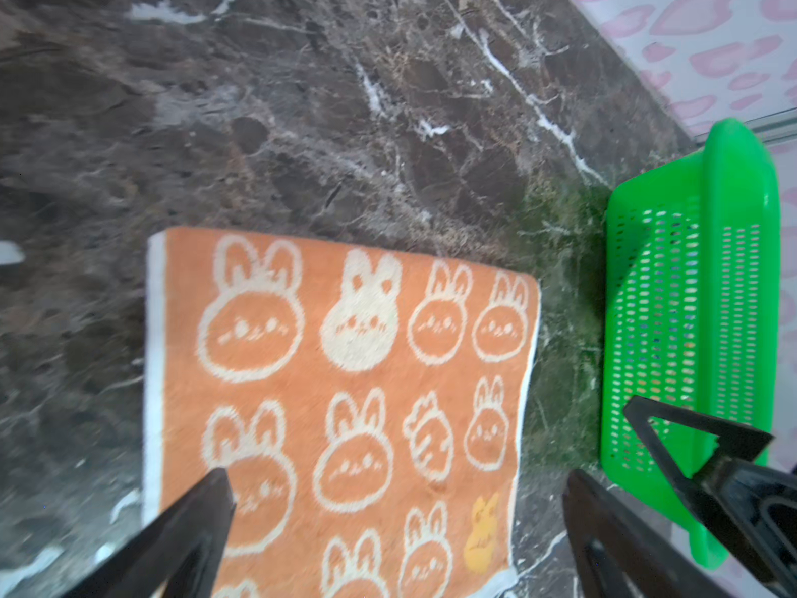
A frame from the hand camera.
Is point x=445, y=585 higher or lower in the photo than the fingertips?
In the photo, point x=445, y=585 appears lower than the fingertips.
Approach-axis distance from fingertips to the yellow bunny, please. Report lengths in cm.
I'd say 8.8 centimeters.
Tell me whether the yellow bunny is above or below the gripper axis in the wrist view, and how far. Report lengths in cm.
Moving 19.2 centimeters down aligns it.
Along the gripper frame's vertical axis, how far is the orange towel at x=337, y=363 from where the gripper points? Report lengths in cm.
Move 2.9 centimeters down.
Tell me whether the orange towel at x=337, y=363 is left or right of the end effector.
Pretty sure it's left.
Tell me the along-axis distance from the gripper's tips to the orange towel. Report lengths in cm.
About 9.2 centimeters, forward only.
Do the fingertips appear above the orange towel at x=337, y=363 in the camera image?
No.
